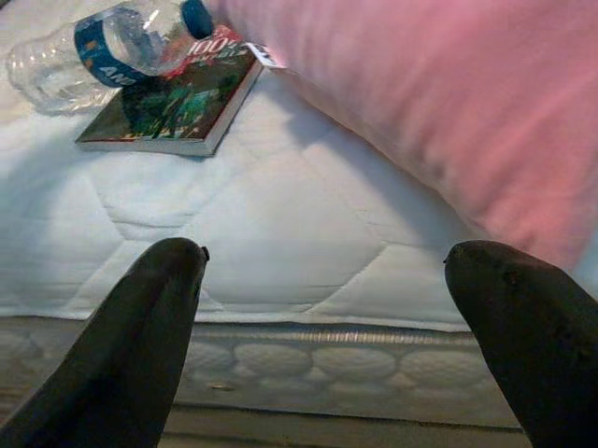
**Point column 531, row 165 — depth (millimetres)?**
around 131 millimetres

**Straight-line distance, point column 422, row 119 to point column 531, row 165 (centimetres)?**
around 4.5 centimetres

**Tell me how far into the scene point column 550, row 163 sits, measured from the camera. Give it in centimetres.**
around 12.8 centimetres

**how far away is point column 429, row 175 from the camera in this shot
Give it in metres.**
around 0.172 metres

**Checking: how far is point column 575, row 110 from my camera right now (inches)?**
around 4.8 inches

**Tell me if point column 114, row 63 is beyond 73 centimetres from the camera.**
no

